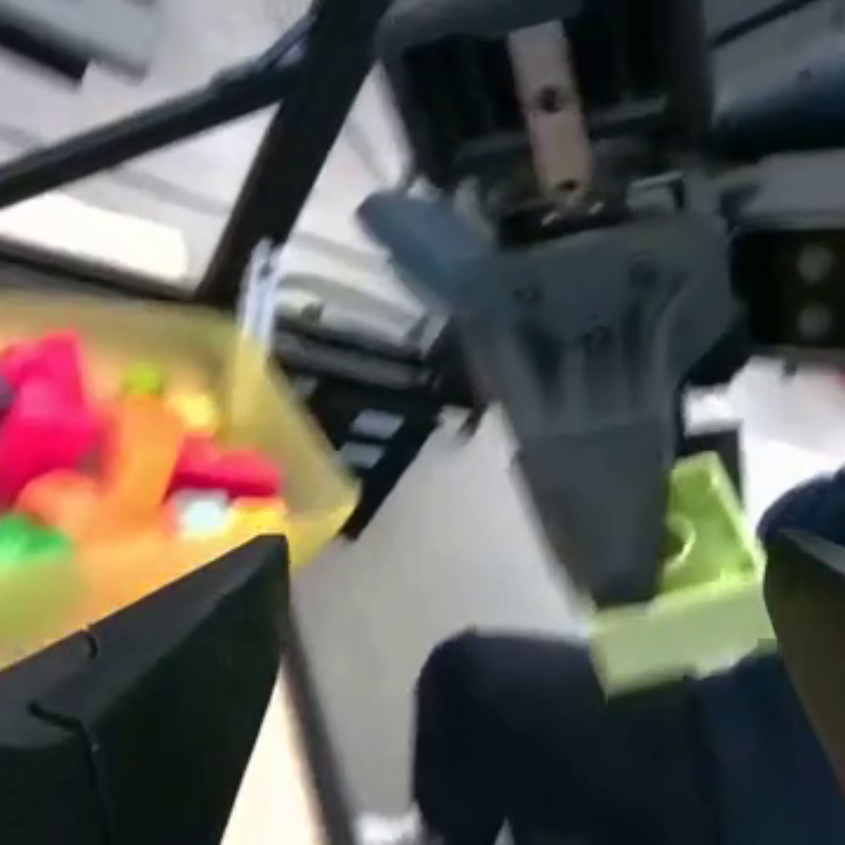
Operator: Suppose you stand behind the camera facing the same way. Which shoulder, left or right, is the green block at x=663, y=641 closer to?
Robot: right
Operator: Would the green block at x=663, y=641 get closer to the centre if the camera's view shifted left?
Robot: no
